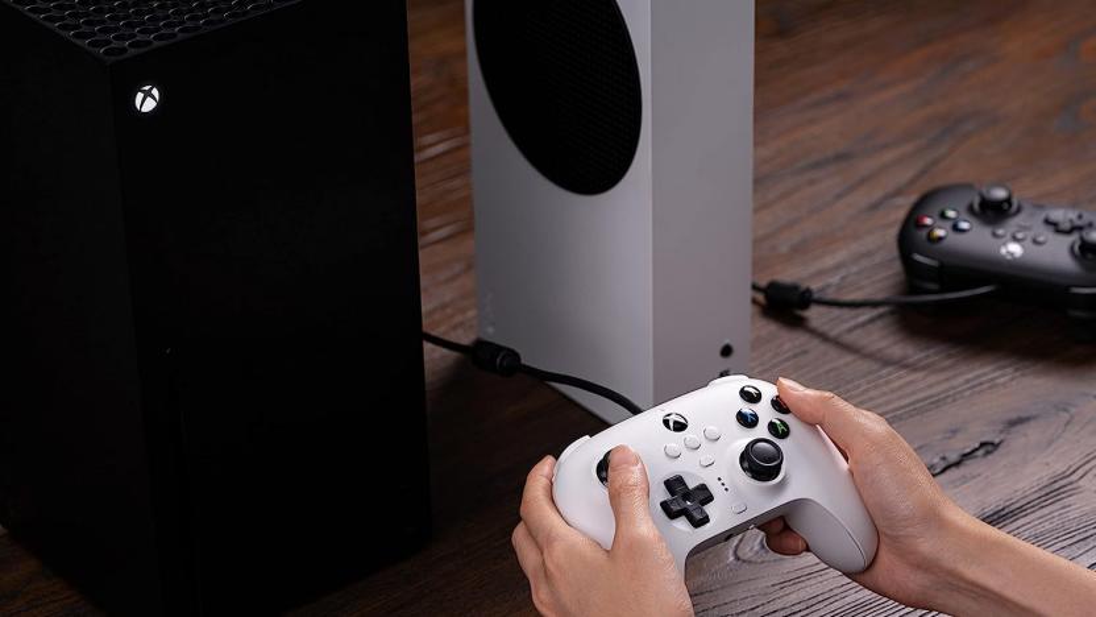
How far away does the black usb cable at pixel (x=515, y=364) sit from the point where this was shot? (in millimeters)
From the lens, the black usb cable at pixel (x=515, y=364) is about 1383 millimeters away.
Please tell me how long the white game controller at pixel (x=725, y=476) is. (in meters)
The physical length of the white game controller at pixel (x=725, y=476) comes to roughly 0.134 meters.
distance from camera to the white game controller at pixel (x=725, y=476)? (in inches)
From the viewpoint of this photo, the white game controller at pixel (x=725, y=476) is 45.9 inches away.
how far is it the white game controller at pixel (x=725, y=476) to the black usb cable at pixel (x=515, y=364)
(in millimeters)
A string stretched from the white game controller at pixel (x=725, y=476) to the black usb cable at pixel (x=515, y=364) would measure 240 millimeters.
